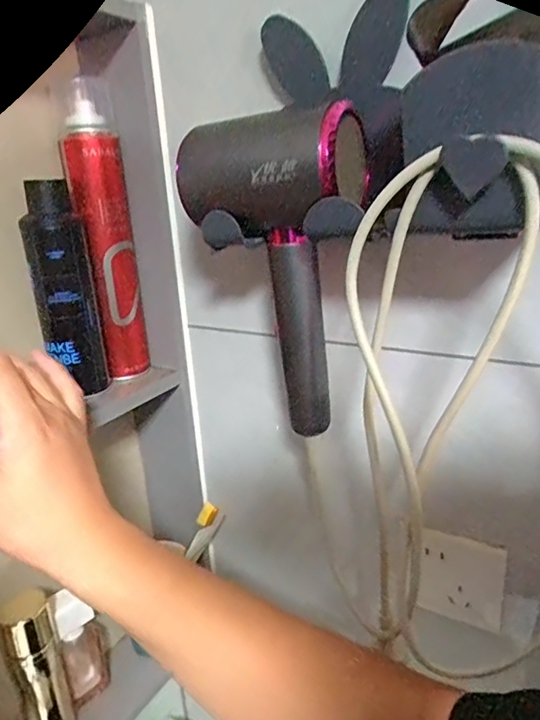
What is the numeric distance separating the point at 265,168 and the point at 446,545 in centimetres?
33.7

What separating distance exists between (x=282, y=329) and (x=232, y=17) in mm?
248

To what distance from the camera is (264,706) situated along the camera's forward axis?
0.33 metres

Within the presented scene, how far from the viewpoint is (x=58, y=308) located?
0.46 meters

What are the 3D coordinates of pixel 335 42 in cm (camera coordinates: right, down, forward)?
(4.5, -21.7, 35.7)

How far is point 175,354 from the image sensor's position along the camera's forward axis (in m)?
0.54

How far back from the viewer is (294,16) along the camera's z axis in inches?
14.67

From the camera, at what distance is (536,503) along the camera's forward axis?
40.0 centimetres

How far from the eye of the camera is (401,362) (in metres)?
0.42

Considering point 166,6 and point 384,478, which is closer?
point 384,478

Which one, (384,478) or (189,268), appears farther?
(189,268)

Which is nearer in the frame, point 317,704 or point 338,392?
point 317,704

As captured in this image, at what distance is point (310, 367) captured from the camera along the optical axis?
40.8cm

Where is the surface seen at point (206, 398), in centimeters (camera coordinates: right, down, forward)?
(-6.6, 4.1, 54.5)

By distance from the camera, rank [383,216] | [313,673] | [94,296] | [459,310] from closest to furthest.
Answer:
[383,216]
[313,673]
[459,310]
[94,296]

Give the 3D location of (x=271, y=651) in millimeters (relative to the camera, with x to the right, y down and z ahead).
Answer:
(1, 191, 340)

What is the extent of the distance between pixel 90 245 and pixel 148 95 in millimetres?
140

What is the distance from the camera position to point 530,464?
395mm

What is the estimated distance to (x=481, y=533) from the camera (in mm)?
424

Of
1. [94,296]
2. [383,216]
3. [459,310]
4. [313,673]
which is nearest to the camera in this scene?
[383,216]

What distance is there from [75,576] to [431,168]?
31.2 centimetres

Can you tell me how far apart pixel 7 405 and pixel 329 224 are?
0.752ft

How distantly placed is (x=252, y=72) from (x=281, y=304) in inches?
7.36
